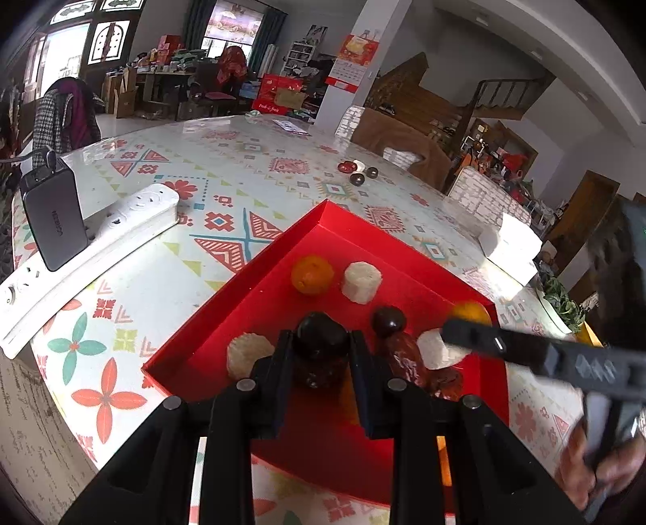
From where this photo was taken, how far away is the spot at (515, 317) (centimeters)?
31.8 centimeters
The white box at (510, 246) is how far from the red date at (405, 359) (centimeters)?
42.7 centimeters
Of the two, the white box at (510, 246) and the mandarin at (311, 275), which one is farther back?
The white box
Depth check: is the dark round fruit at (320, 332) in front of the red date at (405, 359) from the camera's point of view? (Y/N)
Y
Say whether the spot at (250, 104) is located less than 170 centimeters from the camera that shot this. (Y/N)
N
